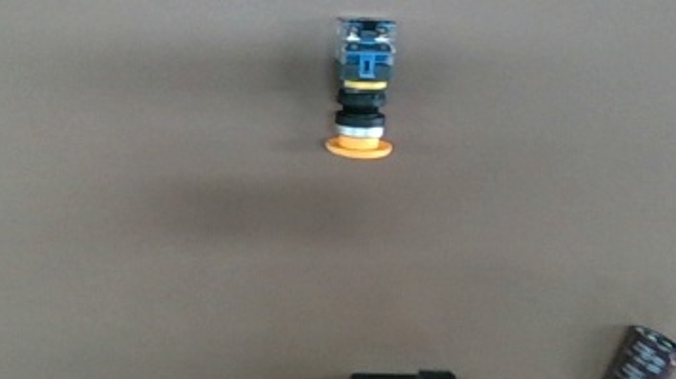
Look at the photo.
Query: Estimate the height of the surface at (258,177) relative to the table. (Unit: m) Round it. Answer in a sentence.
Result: It's 0.00 metres up.
